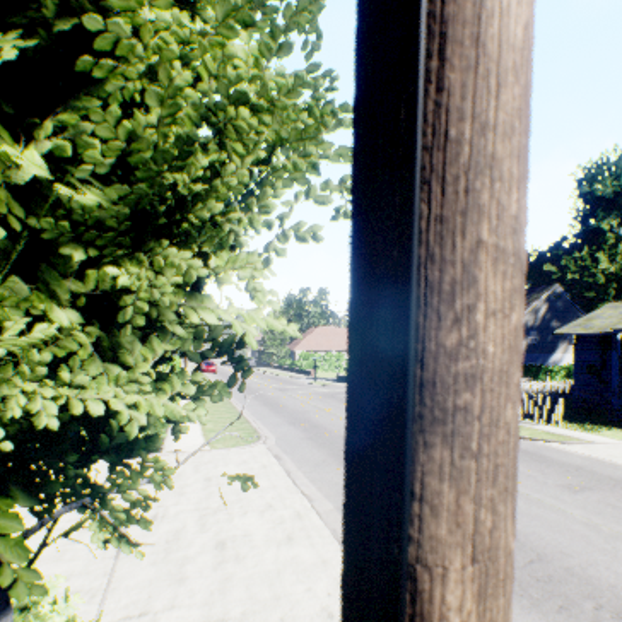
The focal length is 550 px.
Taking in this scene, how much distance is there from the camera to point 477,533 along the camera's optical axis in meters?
0.57

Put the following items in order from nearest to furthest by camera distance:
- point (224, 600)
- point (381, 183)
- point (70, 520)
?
point (381, 183)
point (224, 600)
point (70, 520)

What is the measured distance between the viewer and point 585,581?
21.8 feet

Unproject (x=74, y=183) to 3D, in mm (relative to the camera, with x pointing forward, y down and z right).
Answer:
(2176, -468, -896)

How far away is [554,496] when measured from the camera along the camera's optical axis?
1102cm

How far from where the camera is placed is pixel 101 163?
1.80m

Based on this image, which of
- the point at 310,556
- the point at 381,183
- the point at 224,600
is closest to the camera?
the point at 381,183

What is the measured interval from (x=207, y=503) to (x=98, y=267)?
28.8 ft

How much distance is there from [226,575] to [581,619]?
4.20 meters

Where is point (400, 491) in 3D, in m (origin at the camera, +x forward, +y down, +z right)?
(0.56, 0.19, 0.10)

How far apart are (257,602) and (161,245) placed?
205 inches

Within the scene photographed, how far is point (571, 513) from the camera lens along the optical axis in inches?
385

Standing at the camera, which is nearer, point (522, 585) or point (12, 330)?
point (12, 330)

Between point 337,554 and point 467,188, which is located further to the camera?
point 337,554

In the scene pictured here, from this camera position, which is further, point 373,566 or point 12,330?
point 12,330

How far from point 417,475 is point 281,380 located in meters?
56.5

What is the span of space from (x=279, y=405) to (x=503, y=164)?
2940cm

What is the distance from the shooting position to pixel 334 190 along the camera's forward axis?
1961 mm

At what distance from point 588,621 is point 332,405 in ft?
80.7

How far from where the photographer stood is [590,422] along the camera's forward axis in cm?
2410

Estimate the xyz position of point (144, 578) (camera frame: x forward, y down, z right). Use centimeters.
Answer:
(659, 339, -210)

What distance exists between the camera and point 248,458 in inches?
562

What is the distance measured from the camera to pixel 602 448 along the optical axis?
1698 cm
